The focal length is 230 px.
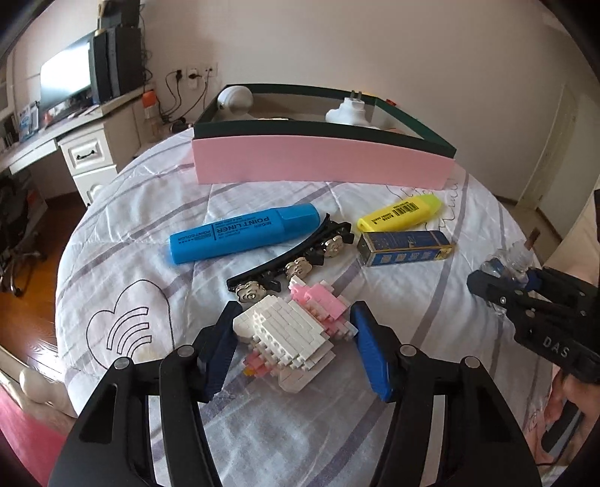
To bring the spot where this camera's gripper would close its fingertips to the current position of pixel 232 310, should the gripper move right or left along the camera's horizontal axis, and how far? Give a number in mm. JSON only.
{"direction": "left", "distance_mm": 29}

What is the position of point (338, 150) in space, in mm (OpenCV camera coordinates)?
(40, -87, 196)

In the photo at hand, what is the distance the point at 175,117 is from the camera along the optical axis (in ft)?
3.437

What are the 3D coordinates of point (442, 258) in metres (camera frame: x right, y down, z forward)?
(0.121, 0.010, 0.161)

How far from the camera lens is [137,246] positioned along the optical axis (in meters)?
0.138

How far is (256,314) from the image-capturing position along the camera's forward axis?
0.094 metres

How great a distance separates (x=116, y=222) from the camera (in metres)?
0.150

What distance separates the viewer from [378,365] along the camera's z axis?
0.072 metres

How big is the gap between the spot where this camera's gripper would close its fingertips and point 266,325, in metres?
0.044

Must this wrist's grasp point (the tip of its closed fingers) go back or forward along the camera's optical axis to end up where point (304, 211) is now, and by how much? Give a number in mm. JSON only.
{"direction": "forward", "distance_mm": 26}

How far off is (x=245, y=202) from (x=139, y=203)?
0.319 feet

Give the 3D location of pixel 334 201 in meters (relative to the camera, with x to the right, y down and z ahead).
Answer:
(0.034, -0.038, 0.194)

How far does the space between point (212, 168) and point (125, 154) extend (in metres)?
0.941

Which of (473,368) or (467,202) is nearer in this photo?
(473,368)

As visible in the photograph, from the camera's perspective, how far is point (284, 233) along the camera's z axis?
14.9cm

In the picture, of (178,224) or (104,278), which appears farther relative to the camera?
(178,224)

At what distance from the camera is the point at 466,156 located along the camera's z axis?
1.467 metres

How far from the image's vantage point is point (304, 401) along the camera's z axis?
8.8 cm

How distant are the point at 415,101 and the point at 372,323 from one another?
163.0 cm

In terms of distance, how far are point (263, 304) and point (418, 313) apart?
96mm

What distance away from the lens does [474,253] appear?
16.8cm

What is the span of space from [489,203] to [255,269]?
13.10 inches

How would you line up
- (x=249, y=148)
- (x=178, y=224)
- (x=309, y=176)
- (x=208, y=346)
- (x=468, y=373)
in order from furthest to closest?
1. (x=309, y=176)
2. (x=249, y=148)
3. (x=178, y=224)
4. (x=208, y=346)
5. (x=468, y=373)

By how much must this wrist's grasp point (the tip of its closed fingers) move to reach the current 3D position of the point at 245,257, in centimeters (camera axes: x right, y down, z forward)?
(-3.1, -2.8, 1.3)

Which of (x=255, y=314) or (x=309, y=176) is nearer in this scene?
(x=255, y=314)

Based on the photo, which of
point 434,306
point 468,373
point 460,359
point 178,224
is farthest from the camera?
point 178,224

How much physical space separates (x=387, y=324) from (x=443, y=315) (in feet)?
0.147
